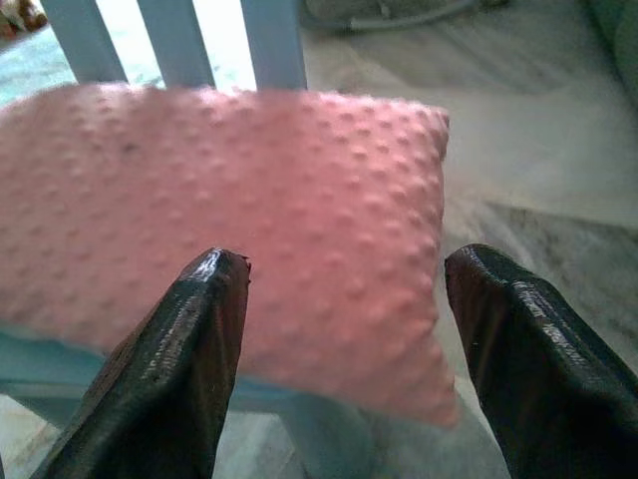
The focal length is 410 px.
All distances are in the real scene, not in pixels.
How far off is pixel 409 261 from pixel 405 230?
2.2 cm

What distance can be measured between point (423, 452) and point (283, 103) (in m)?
0.443

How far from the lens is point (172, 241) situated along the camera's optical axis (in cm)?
24.5

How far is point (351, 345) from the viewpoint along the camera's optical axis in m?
0.211

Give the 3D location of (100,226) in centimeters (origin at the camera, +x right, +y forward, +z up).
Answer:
(-14.5, 26.0, 0.6)

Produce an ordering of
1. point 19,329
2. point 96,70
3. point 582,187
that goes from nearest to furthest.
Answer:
point 19,329 < point 96,70 < point 582,187

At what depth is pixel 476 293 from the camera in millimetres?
87

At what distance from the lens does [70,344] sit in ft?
0.830

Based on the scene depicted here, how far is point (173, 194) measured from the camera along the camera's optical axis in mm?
262

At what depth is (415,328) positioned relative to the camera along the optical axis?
21.6cm

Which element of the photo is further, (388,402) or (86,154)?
(86,154)

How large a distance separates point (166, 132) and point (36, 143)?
105 mm

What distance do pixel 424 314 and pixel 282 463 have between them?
393 mm

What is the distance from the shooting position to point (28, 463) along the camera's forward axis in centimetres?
55.8

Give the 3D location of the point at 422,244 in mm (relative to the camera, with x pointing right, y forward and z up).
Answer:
(58, 243, -6)

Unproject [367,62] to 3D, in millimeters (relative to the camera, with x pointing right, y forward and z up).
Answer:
(107, 1019, 435)

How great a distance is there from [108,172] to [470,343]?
27.2cm

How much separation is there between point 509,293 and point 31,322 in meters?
0.289

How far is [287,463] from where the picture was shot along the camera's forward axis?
510 millimetres

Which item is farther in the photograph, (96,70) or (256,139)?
(96,70)

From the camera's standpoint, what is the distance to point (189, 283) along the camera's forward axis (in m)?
0.078

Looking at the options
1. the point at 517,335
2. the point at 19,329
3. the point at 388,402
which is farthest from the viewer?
the point at 19,329

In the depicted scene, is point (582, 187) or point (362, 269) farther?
point (582, 187)
